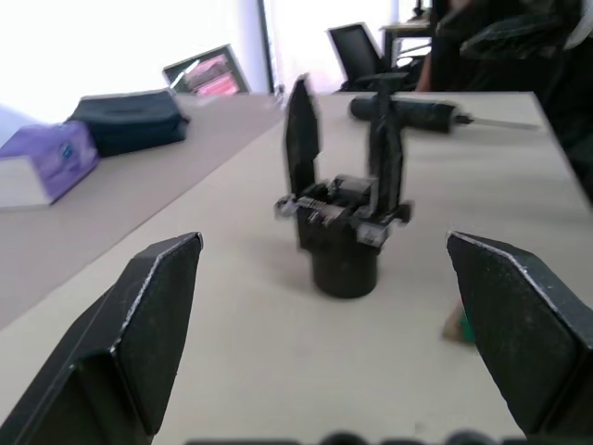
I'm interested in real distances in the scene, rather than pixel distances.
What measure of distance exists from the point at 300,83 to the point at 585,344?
0.18 meters

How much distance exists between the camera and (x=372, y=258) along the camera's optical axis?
23.0 centimetres

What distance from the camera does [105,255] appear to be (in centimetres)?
32.8

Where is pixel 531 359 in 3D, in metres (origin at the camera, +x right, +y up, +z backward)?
(0.044, -0.026, -0.067)

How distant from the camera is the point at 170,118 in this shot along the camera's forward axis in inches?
21.97

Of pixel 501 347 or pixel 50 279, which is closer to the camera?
pixel 501 347

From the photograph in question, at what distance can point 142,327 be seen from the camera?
6.5 cm

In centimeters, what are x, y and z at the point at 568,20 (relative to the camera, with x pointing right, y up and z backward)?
(19.4, 14.1, -25.6)

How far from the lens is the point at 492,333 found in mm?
80

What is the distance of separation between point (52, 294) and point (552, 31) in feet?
1.41

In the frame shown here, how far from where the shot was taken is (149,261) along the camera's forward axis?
74 mm

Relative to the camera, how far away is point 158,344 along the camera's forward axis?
0.230ft

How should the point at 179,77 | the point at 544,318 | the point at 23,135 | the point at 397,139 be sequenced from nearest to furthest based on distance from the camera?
the point at 544,318
the point at 397,139
the point at 23,135
the point at 179,77

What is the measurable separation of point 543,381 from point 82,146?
1.810 ft

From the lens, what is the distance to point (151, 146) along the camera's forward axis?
1.851 feet

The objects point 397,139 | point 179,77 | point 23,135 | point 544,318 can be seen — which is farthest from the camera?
point 179,77

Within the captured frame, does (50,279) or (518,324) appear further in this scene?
(50,279)

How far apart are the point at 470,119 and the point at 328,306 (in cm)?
38.1

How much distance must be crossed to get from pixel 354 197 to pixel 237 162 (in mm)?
289

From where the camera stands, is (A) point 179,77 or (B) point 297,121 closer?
(B) point 297,121

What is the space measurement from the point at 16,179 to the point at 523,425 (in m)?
0.51

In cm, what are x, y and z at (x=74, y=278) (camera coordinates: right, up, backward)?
(-18.5, -4.9, -30.1)

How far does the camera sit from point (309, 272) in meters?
0.27
